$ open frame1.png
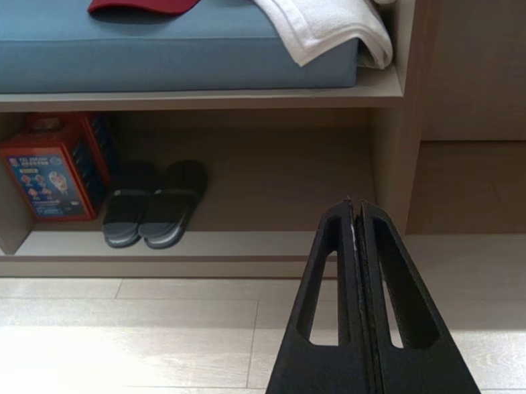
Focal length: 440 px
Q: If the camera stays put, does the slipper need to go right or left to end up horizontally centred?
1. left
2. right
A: 2
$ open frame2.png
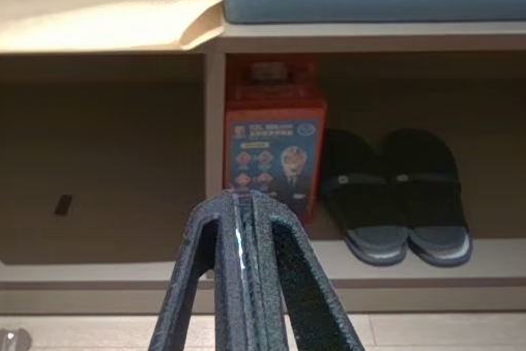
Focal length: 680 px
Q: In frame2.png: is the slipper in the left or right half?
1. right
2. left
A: 1
